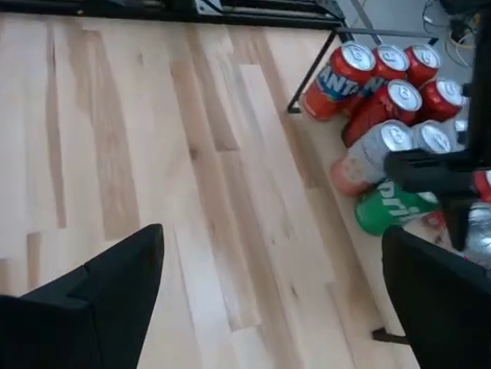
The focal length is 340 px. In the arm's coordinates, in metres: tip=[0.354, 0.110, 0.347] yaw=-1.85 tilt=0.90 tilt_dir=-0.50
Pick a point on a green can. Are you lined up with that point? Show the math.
Green can: pixel (390, 206)
Where the gripper would land if lowered straight down: (173, 335)
Offset right in the image: about 0.255 m
Offset up in the image: about 0.150 m
Image right, in the arm's axes = (cos(yaw), sin(yaw)) = (cos(-1.85), sin(-1.85)) = (-0.276, -0.961)
Image up, in the arm's axes = (-sin(yaw), cos(yaw)) = (0.961, -0.276)
Move = offset right * image right + offset up * image up = 0.255 * (-0.276, -0.961) + 0.150 * (0.961, -0.276) = (0.074, -0.286) m
Target = tip + move = (0.354, 0.110) + (0.074, -0.286) = (0.428, -0.176) m
Length of the move = sqrt(0.074^2 + (-0.286)^2) = 0.295 m
Lined up (within 0.02 m)? 0.295 >= 0.02, so no
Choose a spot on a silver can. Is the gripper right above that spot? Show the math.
Silver can: pixel (432, 140)
Where the gripper would land if lowered straight down: (173, 335)
Offset right in the image: about 0.305 m
Offset up in the image: about 0.233 m
Image right, in the arm's axes = (cos(yaw), sin(yaw)) = (cos(-1.85), sin(-1.85)) = (-0.276, -0.961)
Image up, in the arm's axes = (-sin(yaw), cos(yaw)) = (0.961, -0.276)
Move = offset right * image right + offset up * image up = 0.305 * (-0.276, -0.961) + 0.233 * (0.961, -0.276) = (0.140, -0.357) m
Target = tip + move = (0.354, 0.110) + (0.140, -0.357) = (0.494, -0.247) m
Length of the move = sqrt(0.140^2 + (-0.357)^2) = 0.383 m
Lined up (within 0.02 m)? 0.383 >= 0.02, so no
